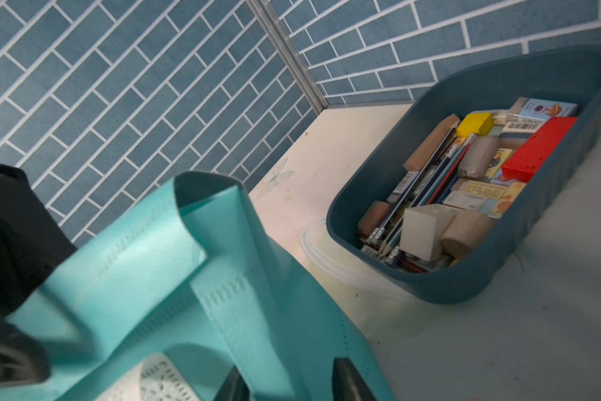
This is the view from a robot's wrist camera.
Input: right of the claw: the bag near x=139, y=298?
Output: no
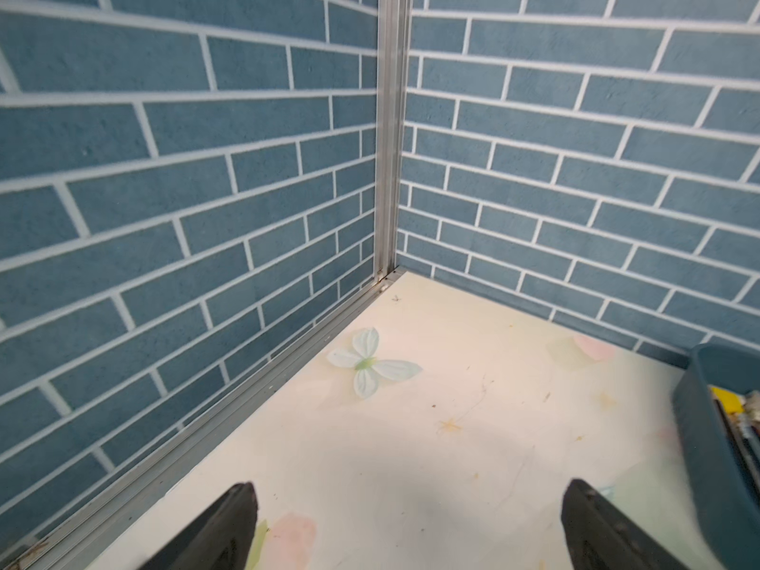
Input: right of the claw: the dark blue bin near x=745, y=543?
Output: yes
